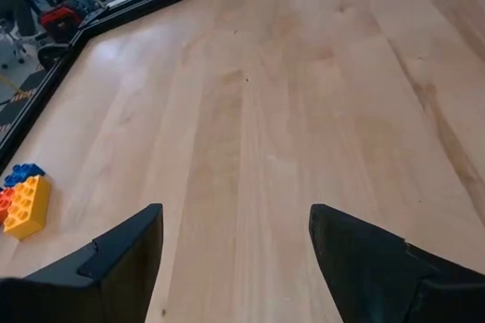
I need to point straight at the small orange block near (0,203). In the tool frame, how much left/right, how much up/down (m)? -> 0.241 m left and 0.092 m down
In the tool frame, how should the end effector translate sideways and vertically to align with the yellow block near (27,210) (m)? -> 0.194 m left and 0.086 m down
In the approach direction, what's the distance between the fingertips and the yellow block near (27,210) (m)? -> 0.172 m
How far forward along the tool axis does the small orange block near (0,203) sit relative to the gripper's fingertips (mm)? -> 199 mm
